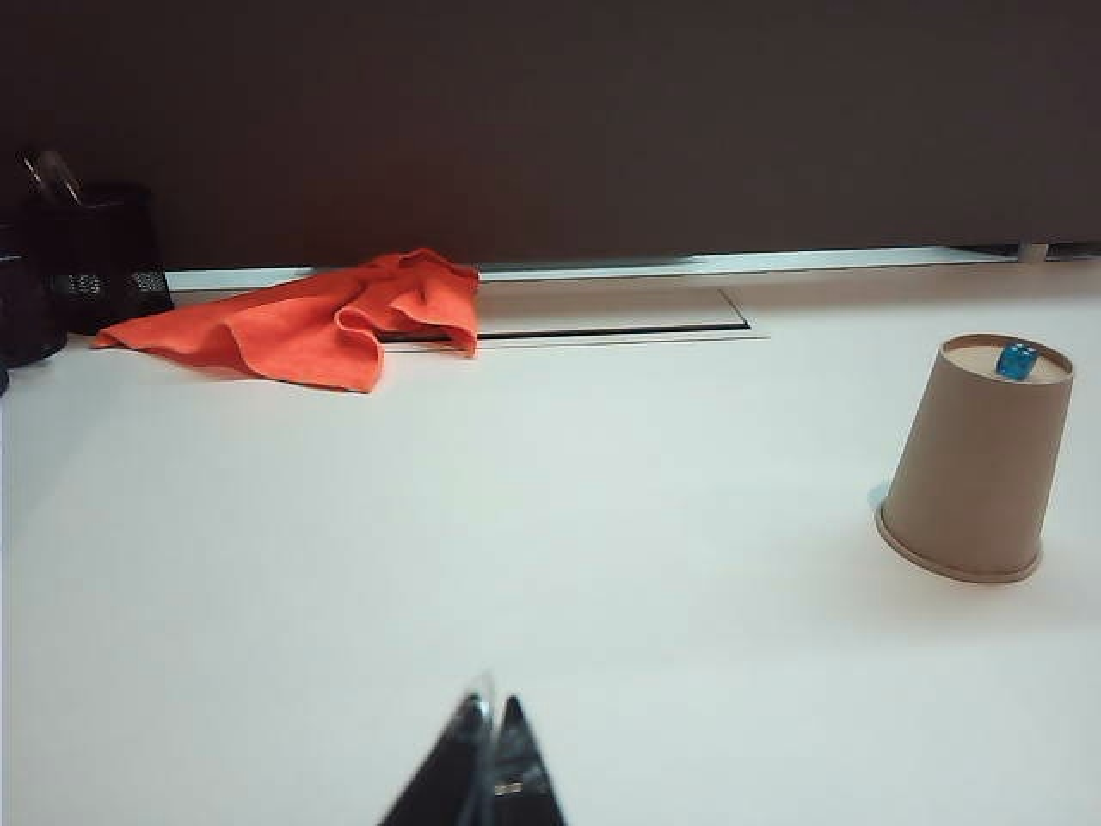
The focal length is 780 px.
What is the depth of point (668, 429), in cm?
47.2
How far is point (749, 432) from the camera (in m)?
0.469
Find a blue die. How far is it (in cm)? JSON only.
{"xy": [1019, 363], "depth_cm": 32.6}
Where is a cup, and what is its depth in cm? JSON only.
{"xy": [974, 462], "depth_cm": 33.2}
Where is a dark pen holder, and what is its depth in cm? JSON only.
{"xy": [97, 253], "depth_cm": 59.1}
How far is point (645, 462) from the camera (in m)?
0.440
